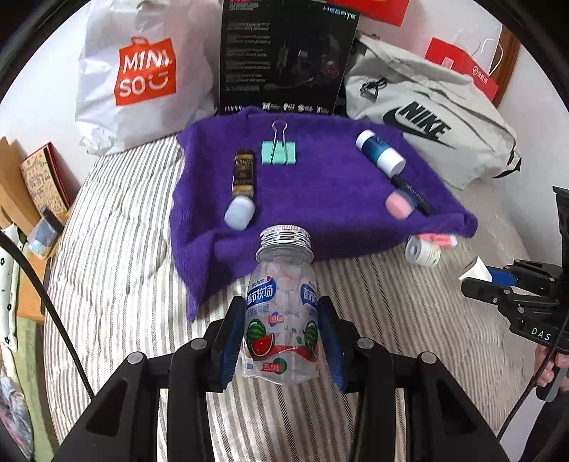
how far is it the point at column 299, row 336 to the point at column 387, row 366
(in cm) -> 3.9 centimeters.
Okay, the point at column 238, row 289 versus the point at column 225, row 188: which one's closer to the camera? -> The point at column 238, row 289.
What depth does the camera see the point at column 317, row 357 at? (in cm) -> 9.3 centimeters.
